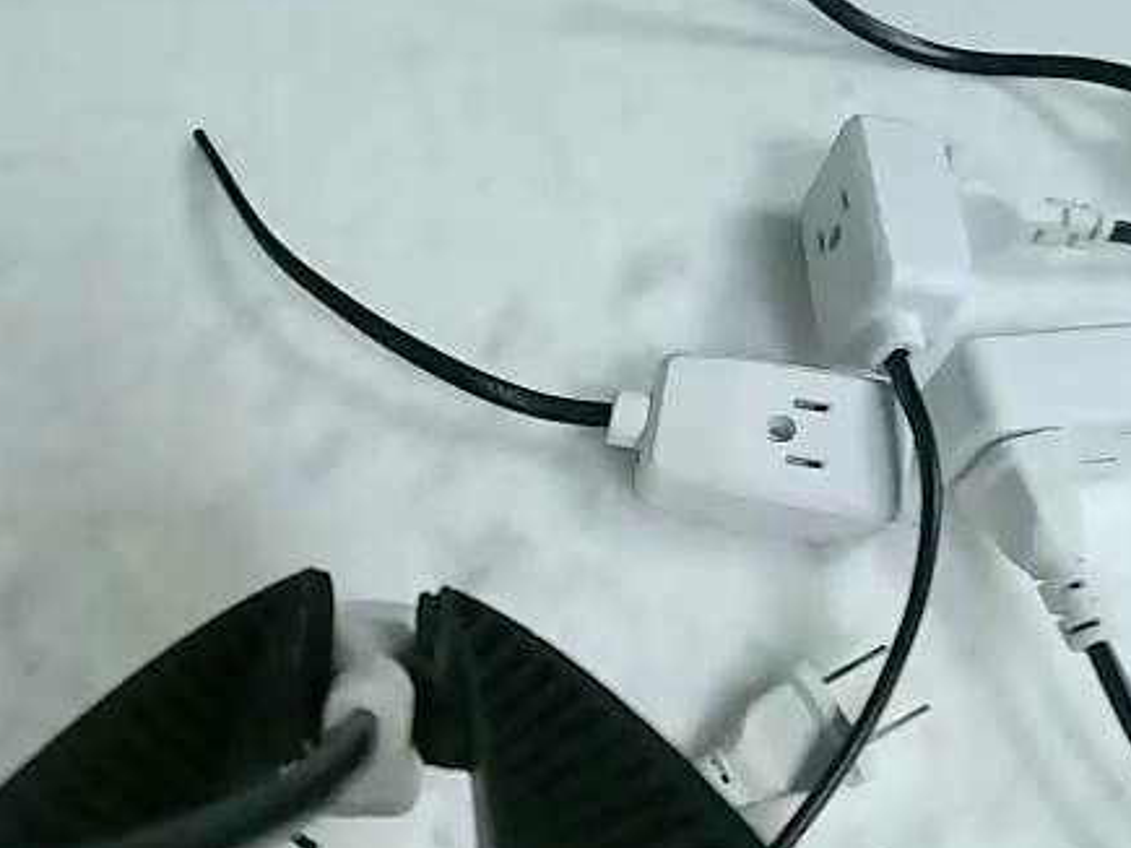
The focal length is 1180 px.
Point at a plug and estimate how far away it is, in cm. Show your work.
Position in the image: (752, 443)
Edges: (613, 425), (898, 466)
Apparent size = √((898 − 613)² + (466 − 425)²) = 288 px
True size ≈ 5.3 cm
Depth = focal length × true size ÷ apparent size = 1180 × 5.3 ÷ 288 = 21.7 cm
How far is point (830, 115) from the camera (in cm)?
28.3
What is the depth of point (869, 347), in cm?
23.0
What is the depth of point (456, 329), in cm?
26.5
